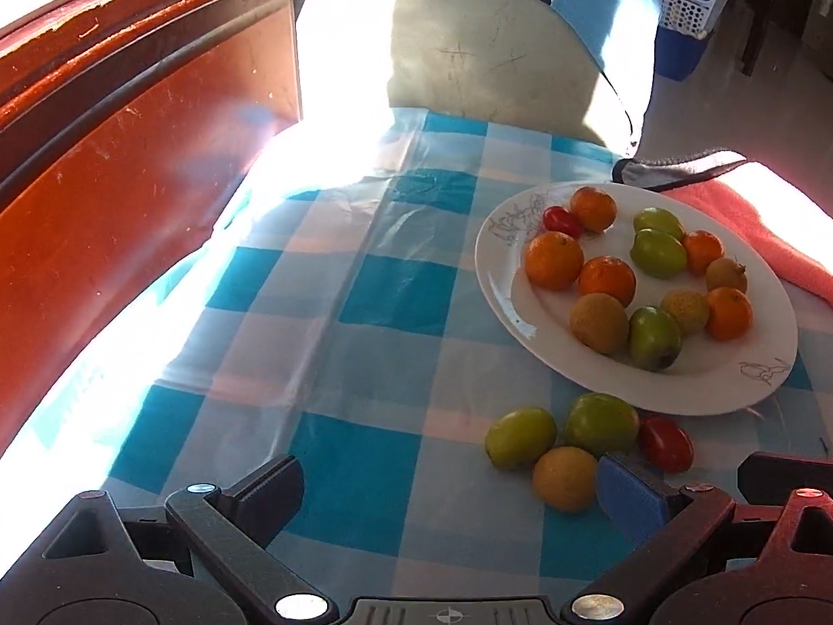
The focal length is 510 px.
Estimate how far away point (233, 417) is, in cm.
22.0
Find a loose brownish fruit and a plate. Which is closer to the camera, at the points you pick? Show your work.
Loose brownish fruit: at (564, 478), depth: about 18.9 cm
Plate: at (715, 375), depth: about 23.7 cm
Depths: 18.9 < 23.7
Answer: loose brownish fruit
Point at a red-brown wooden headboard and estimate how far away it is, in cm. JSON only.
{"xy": [78, 155], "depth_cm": 18.4}
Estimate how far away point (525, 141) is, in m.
0.406
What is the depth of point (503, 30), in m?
0.361
